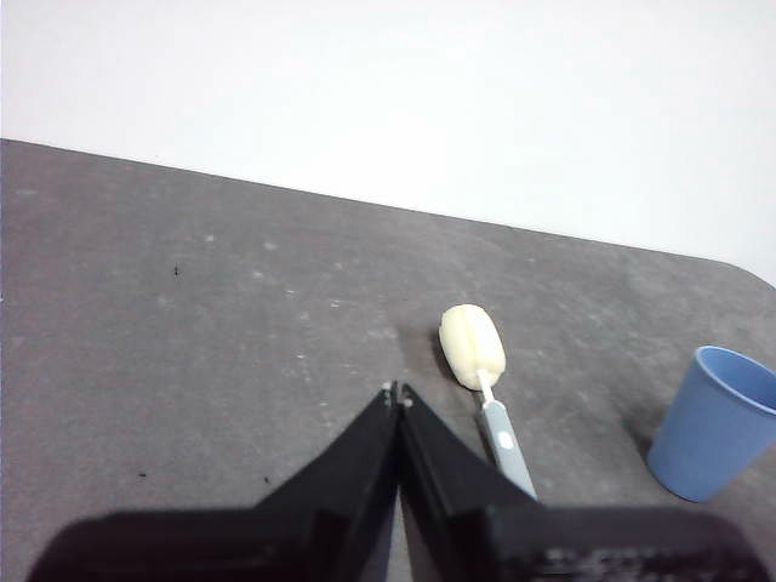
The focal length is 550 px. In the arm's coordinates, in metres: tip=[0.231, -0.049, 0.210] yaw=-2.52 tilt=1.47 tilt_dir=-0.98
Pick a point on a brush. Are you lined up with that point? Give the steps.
Brush: pixel (475, 352)
Going straight down, the gripper lands: below the image
Gap right in the image ≈ 0.114 m
Gap up in the image ≈ 0.300 m
Image right, in the arm's axes = (cos(yaw), sin(yaw)) = (cos(-2.52), sin(-2.52)) = (-0.813, -0.582)
Image up, in the arm's axes = (-sin(yaw), cos(yaw)) = (0.582, -0.813)
Move = gap right × image right + gap up × image up = 0.114 × (-0.813, -0.582) + 0.300 × (0.582, -0.813) = (0.082, -0.310) m
Goal = tip + move = (0.231, -0.049) + (0.082, -0.310) = (0.313, -0.359) m
Distance to move = √(0.082² + (-0.310)²) = 0.321 m
Lined up (within 0.02 m)? 0.321 ≥ 0.02, so no
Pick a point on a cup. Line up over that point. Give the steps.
Cup: pixel (715, 422)
Going straight down, the gripper lands: below the image
Gap right in the image ≈ 0.280 m
Gap up in the image ≈ 0.221 m
Image right, in the arm's axes = (cos(yaw), sin(yaw)) = (cos(-2.52), sin(-2.52)) = (-0.813, -0.582)
Image up, in the arm's axes = (-sin(yaw), cos(yaw)) = (0.582, -0.813)
Move = gap right × image right + gap up × image up = 0.280 × (-0.813, -0.582) + 0.221 × (0.582, -0.813) = (-0.099, -0.343) m
Goal = tip + move = (0.231, -0.049) + (-0.099, -0.343) = (0.132, -0.392) m
Distance to move = √((-0.099)² + (-0.343)²) = 0.357 m
Lined up before the move (within 0.02 m)? 0.357 ≥ 0.02, so no
